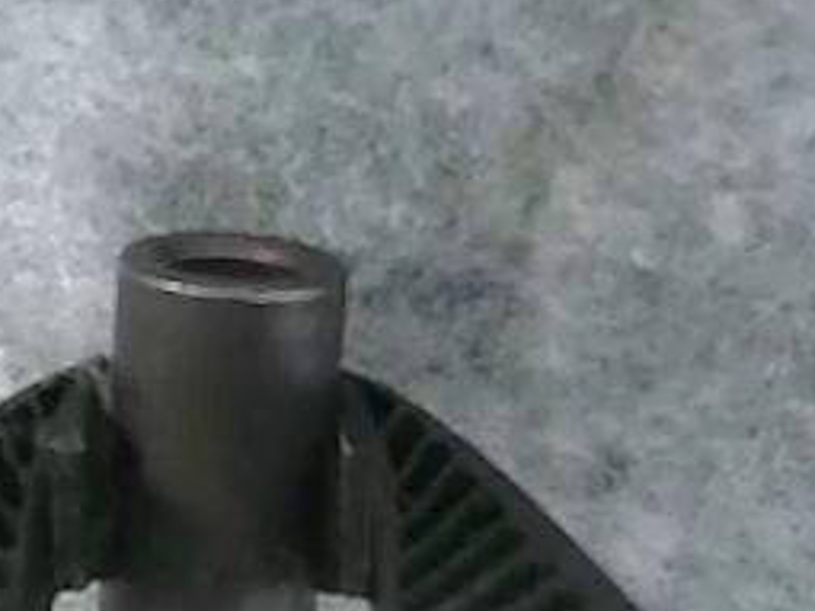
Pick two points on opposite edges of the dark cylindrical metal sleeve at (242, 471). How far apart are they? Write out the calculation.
True span ≈ 1.5 cm
Edge pixels: (135, 465), (317, 476)
Span in the image = √((317 - 135)² + (476 - 465)²) = 182 px
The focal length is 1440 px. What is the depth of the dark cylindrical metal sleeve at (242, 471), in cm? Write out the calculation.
Depth = focal length × true span / span in the image = 1440 × 1.5 / 182 = 11.9 cm
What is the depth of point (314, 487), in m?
0.118
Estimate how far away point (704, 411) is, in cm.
13.2
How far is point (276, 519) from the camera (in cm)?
11.4
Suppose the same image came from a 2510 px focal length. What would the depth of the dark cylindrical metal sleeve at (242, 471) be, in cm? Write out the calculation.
Depth = focal length × true span / span in the image = 2510 × 1.5 / 182 = 20.7 cm
